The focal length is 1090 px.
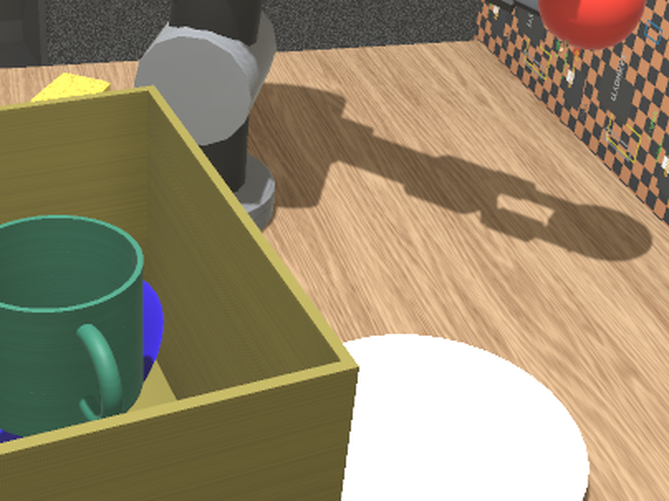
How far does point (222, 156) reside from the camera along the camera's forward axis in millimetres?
934

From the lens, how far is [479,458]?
2.533ft

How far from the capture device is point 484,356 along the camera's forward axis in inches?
32.92

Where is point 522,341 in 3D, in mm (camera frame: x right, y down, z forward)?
(149, 72, 890)

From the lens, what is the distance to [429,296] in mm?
927

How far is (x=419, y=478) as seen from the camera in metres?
0.751

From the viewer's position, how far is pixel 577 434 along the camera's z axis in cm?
77.6

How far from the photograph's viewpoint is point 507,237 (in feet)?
3.324

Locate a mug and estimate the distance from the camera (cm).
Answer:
(52, 348), 50.9 cm

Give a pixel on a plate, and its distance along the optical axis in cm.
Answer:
(456, 452), 77.5 cm

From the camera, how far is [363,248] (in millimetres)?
976

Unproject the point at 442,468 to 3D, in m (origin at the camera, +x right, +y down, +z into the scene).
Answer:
(0.073, 0.148, 0.760)
